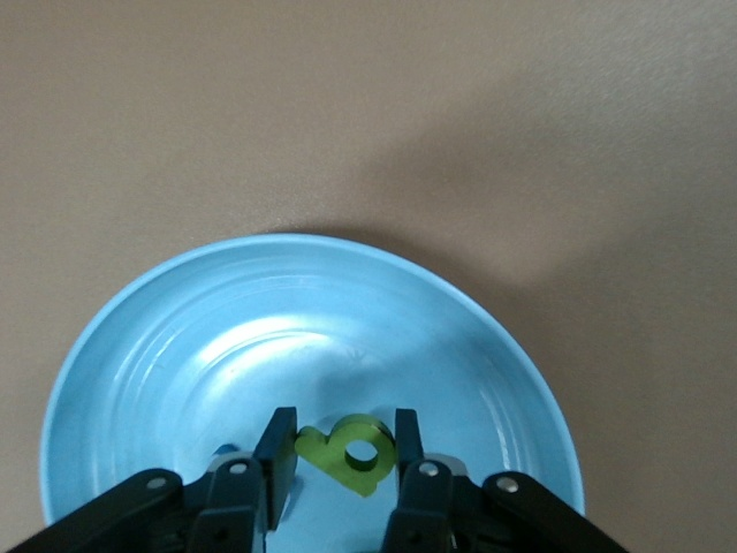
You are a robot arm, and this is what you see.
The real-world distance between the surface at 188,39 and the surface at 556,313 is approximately 173 millimetres.
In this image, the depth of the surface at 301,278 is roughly 164 millimetres.
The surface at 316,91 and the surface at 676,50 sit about 125 millimetres from each other.
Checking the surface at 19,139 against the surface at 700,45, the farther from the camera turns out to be the surface at 19,139.
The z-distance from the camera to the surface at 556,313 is 165 millimetres.
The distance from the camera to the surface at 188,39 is 168 millimetres.
